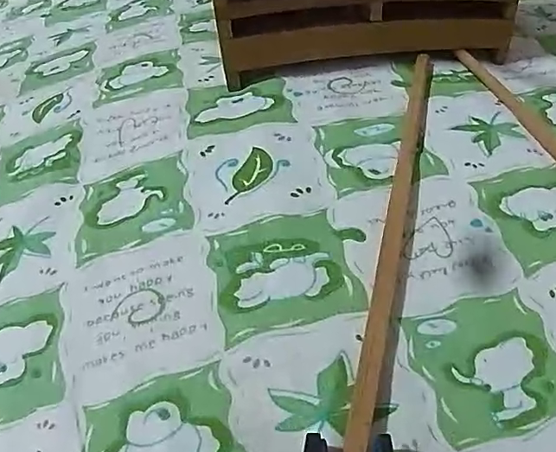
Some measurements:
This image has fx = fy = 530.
### I want to know how far point column 233, row 168 is from the camera. Answer in millimeters.
I'd say 198 millimeters.

### At what distance from the camera does point column 520, row 105 appear, in millimeters?
The depth is 211 millimeters.

### What is the depth value of point column 19, row 277, in millimeters?
Estimated at 171 millimeters.

### Let me know the depth of point column 174, row 340. Answer in millimeters.
Maybe 148 millimeters.

### Estimate depth: point column 148, row 399. Answer in millimeters.
I'd say 136 millimeters.

